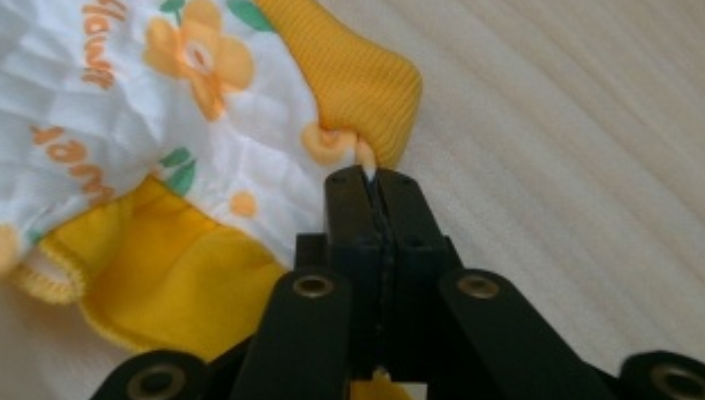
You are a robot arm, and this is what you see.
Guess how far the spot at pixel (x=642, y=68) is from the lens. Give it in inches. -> 5.7
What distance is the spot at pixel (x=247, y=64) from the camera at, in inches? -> 3.8
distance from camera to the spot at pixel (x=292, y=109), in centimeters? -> 9.6
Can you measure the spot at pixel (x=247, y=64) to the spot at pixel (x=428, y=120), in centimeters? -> 5.7
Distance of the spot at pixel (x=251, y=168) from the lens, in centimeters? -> 10.0
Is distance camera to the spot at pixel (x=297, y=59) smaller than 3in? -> no
